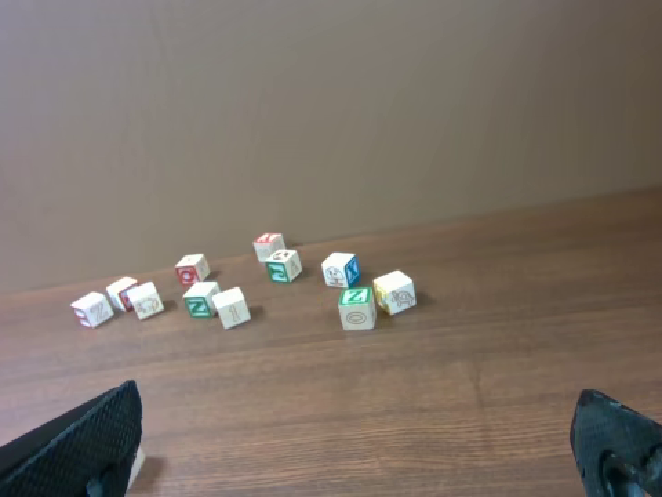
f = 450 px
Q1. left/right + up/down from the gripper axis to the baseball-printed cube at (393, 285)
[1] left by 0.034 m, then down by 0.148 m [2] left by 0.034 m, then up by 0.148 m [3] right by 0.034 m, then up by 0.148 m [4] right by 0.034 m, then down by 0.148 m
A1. [4]

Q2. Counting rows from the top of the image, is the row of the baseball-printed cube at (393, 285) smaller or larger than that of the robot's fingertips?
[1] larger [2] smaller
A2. [2]

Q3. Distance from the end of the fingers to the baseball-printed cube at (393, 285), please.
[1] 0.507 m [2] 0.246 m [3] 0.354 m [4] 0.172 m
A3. [3]

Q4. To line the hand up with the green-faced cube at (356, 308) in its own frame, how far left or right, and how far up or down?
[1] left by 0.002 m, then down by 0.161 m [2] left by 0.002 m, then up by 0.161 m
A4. [1]

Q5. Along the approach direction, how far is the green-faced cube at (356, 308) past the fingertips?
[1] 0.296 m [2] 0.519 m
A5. [1]

